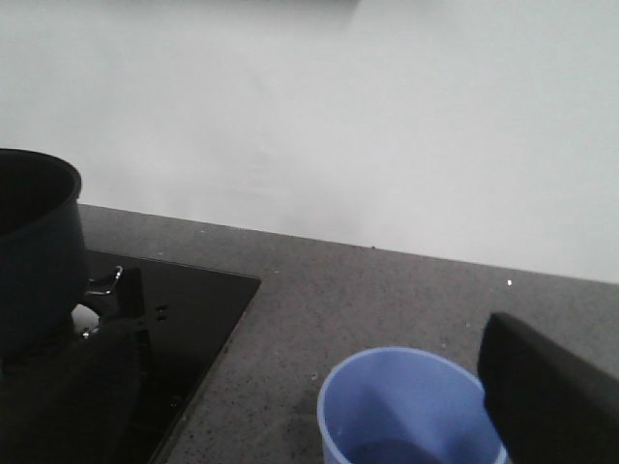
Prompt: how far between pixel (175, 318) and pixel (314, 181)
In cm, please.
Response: 21.2cm

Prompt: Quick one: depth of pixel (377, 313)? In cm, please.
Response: 44.6cm

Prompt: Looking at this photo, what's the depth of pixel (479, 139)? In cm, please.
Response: 48.1cm

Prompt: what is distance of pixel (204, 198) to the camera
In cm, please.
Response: 57.5cm

